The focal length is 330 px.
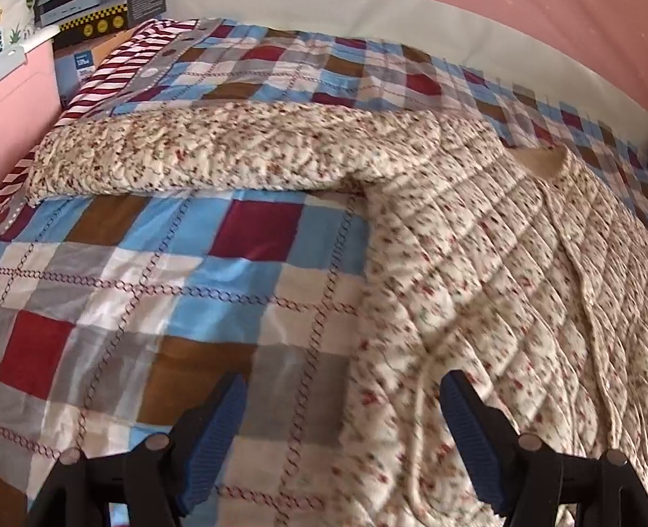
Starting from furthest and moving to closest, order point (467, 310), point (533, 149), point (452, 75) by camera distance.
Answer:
1. point (452, 75)
2. point (533, 149)
3. point (467, 310)

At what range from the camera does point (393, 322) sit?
22.1 centimetres

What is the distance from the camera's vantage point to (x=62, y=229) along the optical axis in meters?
0.265

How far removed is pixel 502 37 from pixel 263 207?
2.515 ft

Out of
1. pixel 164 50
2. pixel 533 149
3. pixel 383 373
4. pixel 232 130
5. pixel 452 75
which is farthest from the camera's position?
pixel 452 75

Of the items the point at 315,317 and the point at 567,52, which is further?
the point at 567,52

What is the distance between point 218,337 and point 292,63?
0.515 m

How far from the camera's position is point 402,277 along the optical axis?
0.243 metres

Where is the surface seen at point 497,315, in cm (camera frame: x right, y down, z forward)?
(14.0, 4.0, 23.8)

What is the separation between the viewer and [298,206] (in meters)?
0.313

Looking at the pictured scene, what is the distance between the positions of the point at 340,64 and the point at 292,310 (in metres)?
0.522

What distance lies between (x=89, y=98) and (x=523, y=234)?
724 mm

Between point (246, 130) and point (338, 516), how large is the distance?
1.059 ft

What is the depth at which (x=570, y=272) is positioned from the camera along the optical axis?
0.976 feet

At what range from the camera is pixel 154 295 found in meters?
0.240

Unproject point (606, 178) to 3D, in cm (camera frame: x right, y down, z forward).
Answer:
(66.7, -22.1, 55.0)

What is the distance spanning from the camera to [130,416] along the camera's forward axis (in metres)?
0.178

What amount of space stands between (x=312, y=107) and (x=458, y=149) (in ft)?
0.629

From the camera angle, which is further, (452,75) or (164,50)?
(452,75)

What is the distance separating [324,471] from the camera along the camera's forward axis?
179 millimetres

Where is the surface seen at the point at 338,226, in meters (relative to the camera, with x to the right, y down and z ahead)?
(0.014, -0.035, 0.307)

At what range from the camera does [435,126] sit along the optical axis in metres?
0.395

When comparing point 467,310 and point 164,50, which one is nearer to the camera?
point 467,310
